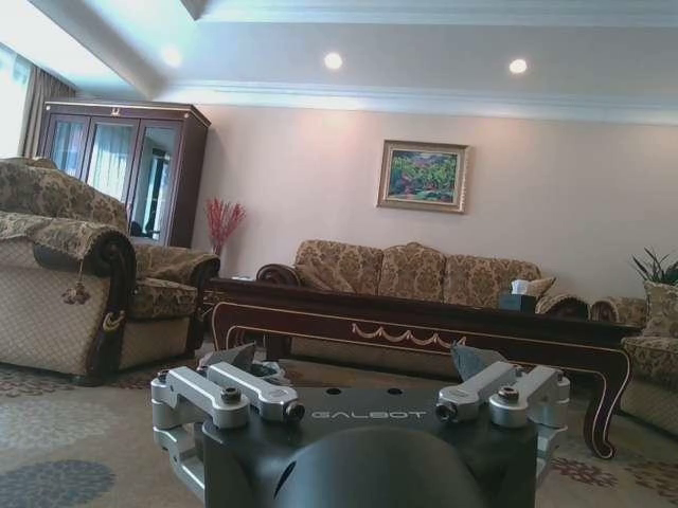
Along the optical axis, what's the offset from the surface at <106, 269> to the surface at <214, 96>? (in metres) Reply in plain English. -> Subtracting the depth of the surface at <106, 269> from that of the surface at <214, 96> gives 2.55 m.
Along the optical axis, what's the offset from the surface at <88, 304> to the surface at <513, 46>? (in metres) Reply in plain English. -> Subtracting the depth of the surface at <88, 304> from that of the surface at <513, 46> gives 1.40 m.
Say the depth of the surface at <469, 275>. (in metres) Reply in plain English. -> The surface at <469, 275> is at a depth of 3.38 m.
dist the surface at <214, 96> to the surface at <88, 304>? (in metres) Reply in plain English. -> The surface at <214, 96> and the surface at <88, 304> are 3.15 m apart.
